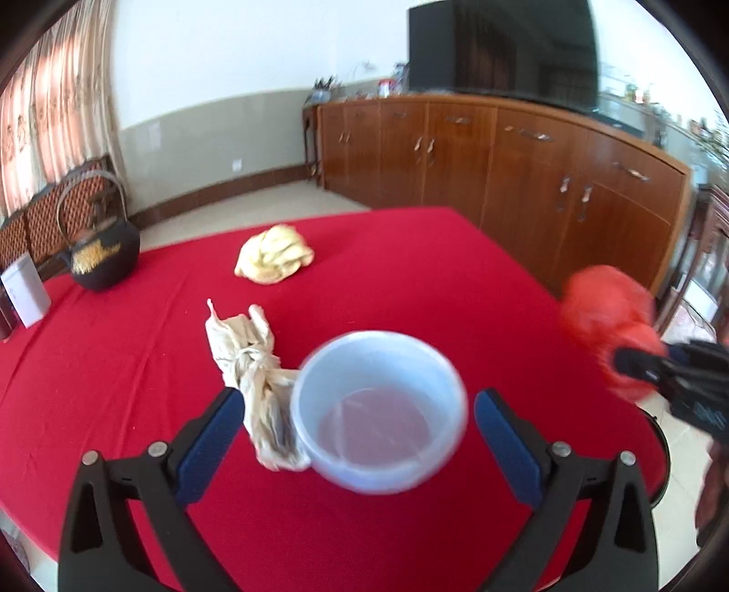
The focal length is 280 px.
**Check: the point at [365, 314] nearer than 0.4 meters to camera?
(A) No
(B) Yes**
(B)

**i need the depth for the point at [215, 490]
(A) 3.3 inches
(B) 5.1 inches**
(B)

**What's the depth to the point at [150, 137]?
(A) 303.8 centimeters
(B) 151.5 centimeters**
(B)

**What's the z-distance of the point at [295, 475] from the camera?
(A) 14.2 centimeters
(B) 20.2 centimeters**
(A)

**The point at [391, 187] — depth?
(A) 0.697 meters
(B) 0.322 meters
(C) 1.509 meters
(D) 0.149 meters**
(C)

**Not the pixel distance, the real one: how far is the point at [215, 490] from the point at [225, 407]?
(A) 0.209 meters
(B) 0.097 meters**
(B)

